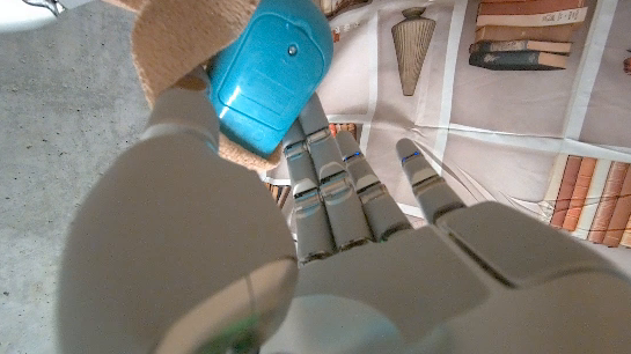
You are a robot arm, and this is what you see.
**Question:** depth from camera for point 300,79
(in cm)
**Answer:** 11.4 cm.

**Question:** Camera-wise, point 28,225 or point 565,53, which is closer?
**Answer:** Point 565,53.

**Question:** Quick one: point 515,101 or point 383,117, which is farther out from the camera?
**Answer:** Point 383,117.

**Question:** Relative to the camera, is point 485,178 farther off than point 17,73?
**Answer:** No.

